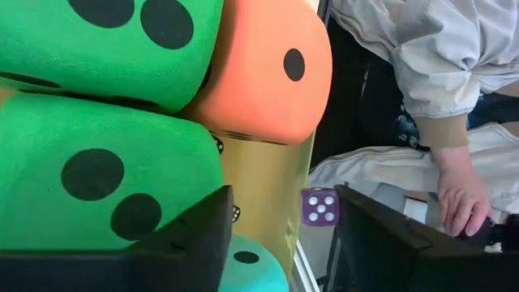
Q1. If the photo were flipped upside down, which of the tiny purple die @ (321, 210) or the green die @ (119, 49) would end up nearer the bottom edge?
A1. the green die

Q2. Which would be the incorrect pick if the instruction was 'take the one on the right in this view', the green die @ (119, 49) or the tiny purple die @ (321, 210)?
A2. the green die

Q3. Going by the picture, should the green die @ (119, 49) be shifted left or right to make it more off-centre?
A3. left

